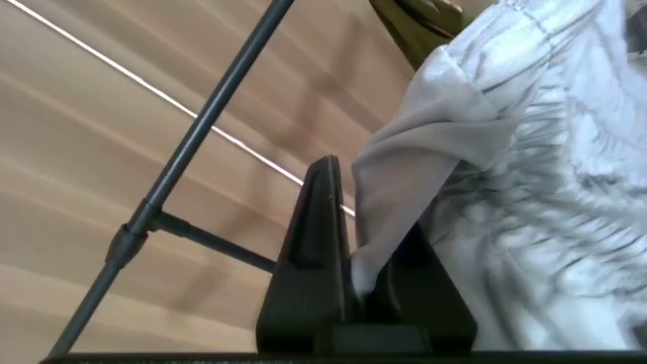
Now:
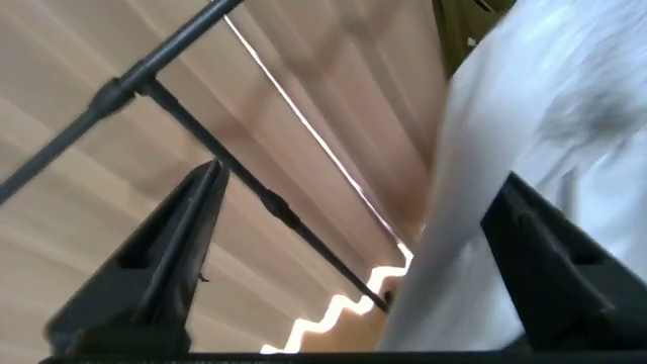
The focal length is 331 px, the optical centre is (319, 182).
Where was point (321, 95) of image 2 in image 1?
[317, 156]
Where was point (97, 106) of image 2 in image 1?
[114, 258]
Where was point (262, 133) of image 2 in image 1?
[273, 212]
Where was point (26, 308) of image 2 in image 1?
out of view
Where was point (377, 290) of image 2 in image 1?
hidden
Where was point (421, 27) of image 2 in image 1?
[385, 63]
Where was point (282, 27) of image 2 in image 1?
[260, 111]
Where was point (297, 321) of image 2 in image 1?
out of view
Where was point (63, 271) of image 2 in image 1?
out of view
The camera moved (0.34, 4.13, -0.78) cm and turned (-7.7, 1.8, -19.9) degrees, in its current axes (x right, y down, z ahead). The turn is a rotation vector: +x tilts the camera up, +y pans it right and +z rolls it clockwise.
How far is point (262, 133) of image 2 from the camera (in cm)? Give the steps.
Same point in image 1: (273, 212)
Lens distortion: small
Without the rotation = (273, 212) rotated by (7.7, -1.8, 19.9) degrees = (263, 149)
Parallax in y = 149 - 133 = 16 px
Pixels from centre = 149 - 182 = -33 px
Depth = (focal length × move down - pixels from centre × move ahead) / parallax = (331 × 4.13 - (-33) × (-0.78)) / 16 = (1367.03 - 25.74) / 16 = 1341.29 / 16 = 83.8 cm
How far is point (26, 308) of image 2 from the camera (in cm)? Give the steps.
Same point in image 1: out of view, so can't triangulate
Estimated depth ≈ 84.4 cm
